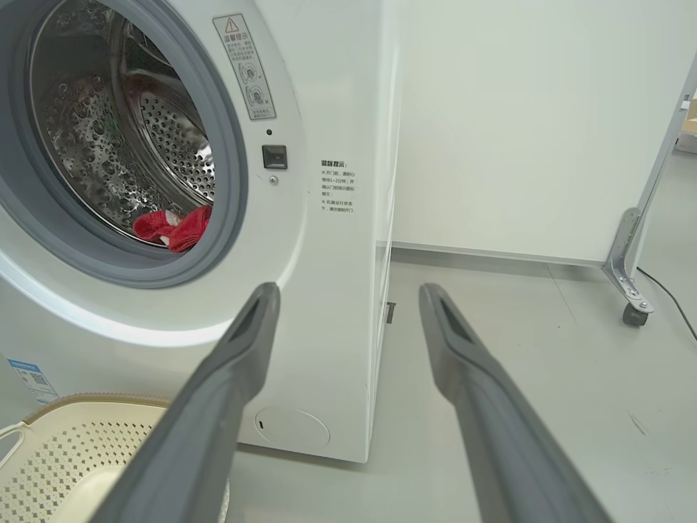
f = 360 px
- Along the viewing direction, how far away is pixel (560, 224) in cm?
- 87.2 centimeters, roughly.
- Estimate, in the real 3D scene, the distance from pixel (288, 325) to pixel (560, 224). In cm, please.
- ~77.3 centimeters
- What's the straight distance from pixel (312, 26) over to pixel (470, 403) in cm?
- Estimated: 25.1 centimeters.
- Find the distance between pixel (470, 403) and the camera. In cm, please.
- Somewhere near 7.1 centimeters.
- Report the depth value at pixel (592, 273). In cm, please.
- It's roughly 99.7 centimeters from the lens.
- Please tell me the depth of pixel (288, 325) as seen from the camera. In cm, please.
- 37.5 centimeters from the camera.
